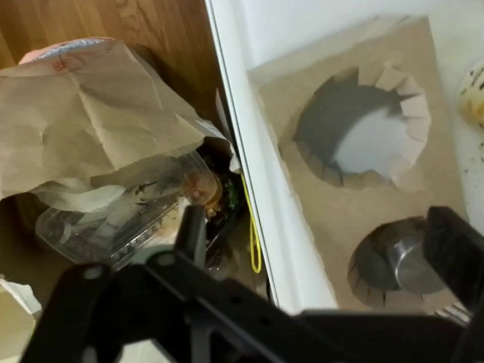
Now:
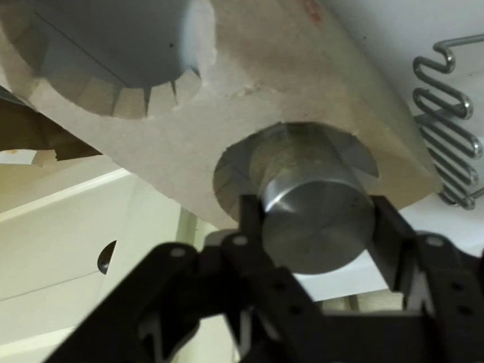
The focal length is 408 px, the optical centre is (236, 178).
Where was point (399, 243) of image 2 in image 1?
on the gripper
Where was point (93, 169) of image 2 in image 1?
hidden
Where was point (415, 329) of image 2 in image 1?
on the gripper
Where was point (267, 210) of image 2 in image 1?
moved
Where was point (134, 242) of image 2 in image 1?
out of view
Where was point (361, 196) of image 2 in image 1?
moved
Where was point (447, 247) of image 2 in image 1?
on the gripper
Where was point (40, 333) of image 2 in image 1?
out of view
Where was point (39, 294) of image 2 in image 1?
out of view
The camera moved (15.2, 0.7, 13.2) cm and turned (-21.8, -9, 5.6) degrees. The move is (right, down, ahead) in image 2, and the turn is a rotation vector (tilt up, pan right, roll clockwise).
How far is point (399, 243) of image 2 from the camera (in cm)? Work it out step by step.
In image 1: it moves with the camera, so can't triangulate
Depth by eye ≈ 13.2 cm
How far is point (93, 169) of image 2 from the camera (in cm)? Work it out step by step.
In image 1: hidden, so can't triangulate
Depth by eye ≈ 95.7 cm
